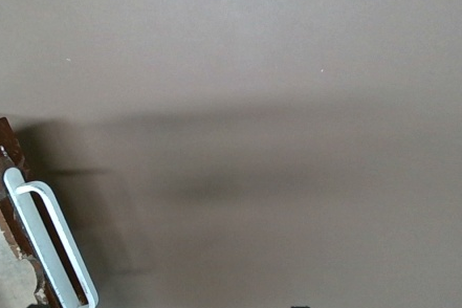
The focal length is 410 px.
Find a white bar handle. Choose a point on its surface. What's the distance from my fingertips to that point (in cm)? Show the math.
Where the fingertips would meet: at (167, 292), depth: about 16.3 cm
White bar handle: at (50, 250), depth: about 46.3 cm
Ahead = object depth - fingertip depth = 46.3 - 16.3 = 30.0 cm
Right of the fingertips: about -15.5 cm
Down from the fingertips: about 4.9 cm
Total distance = sqrt(ahead^2 + right^2 + down^2) = sqrt(30.0^2 + (-15.5)^2 + 4.9^2) = 34.1 cm
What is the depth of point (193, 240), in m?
0.61
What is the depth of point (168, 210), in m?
0.60
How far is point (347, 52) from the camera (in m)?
0.50
